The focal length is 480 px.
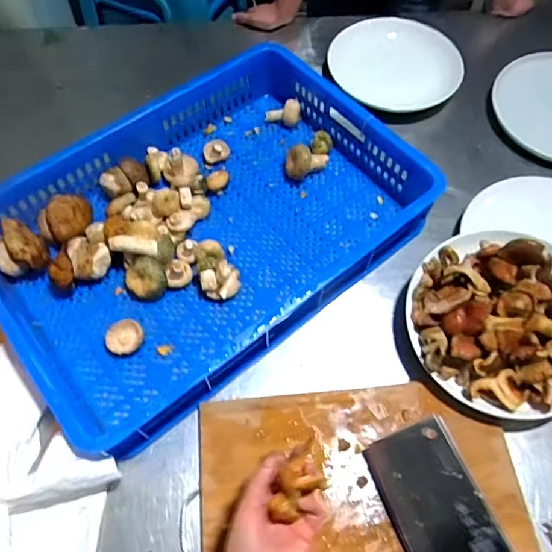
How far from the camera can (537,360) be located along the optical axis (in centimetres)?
58.4

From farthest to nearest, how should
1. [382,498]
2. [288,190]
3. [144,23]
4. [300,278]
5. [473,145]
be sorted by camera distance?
1. [144,23]
2. [473,145]
3. [288,190]
4. [300,278]
5. [382,498]

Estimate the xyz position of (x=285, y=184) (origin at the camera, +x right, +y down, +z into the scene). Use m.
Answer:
(0.016, -0.154, 0.798)

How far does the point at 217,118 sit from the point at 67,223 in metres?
0.33

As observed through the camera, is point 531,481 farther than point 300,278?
No

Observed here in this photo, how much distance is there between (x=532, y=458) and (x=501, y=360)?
125 millimetres

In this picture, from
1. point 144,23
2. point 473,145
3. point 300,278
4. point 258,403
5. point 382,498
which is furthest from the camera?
point 144,23

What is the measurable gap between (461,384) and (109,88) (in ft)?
3.56

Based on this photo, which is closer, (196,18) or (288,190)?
(288,190)

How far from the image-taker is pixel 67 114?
1187 mm

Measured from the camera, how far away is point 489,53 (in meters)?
1.13

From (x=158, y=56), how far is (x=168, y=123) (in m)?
0.53

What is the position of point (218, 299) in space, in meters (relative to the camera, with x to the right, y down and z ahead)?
(-0.082, 0.034, 0.677)

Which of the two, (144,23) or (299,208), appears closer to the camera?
(299,208)

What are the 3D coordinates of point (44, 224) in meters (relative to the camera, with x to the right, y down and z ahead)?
(-0.341, -0.076, 0.701)

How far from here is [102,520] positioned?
0.56 metres

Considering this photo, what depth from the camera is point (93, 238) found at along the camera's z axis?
0.70 meters

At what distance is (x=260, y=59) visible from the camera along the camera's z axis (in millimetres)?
844

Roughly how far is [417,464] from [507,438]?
5.68 inches

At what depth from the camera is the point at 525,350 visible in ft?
1.91

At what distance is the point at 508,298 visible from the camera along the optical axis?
58.6 centimetres

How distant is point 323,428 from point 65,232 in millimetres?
452

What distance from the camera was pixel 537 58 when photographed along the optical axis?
4.484 feet
